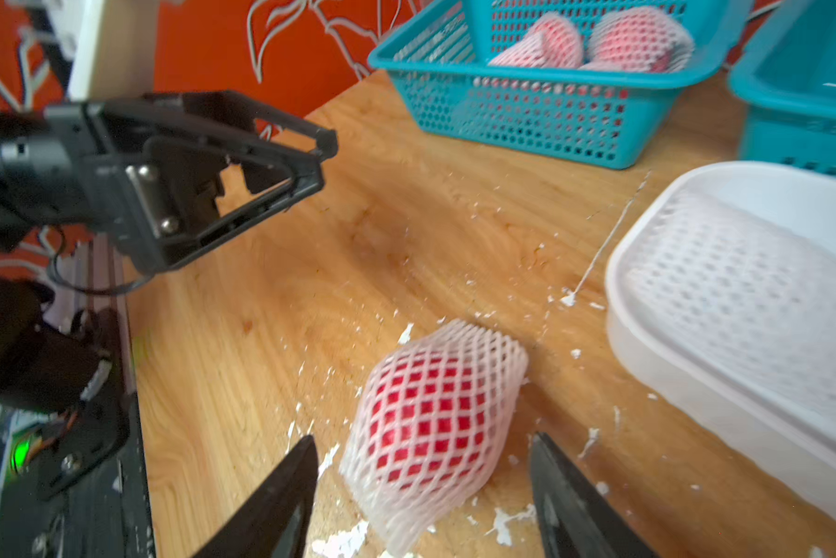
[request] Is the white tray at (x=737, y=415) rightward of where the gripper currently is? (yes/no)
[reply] Yes
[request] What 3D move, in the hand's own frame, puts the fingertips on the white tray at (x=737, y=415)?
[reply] Right 147 mm, down 35 mm, forward 43 mm
